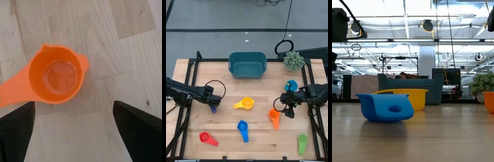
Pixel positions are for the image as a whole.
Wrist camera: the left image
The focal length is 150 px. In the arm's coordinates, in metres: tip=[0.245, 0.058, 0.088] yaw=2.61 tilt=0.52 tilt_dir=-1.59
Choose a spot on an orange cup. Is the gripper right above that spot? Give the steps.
Orange cup: at (55, 81)
Going straight down, the gripper lands at: (86, 101)
Offset right in the image ≈ -0.045 m
Offset up in the image ≈ 0.029 m
Image right, in the arm's axes = (cos(yaw), sin(yaw)) = (cos(2.61), sin(2.61)) = (-0.862, 0.507)
Image up, in the arm's axes = (-sin(yaw), cos(yaw)) = (-0.507, -0.862)
Move = offset right × image right + offset up × image up = -0.045 × (-0.862, 0.507) + 0.029 × (-0.507, -0.862) = (0.024, -0.048) m
Target = tip + move = (0.245, 0.058) + (0.024, -0.048) = (0.269, 0.010) m
Distance to move = √(0.024² + (-0.048)²) = 0.054 m
Lined up (within 0.02 m)? 0.054 ≥ 0.02, so no
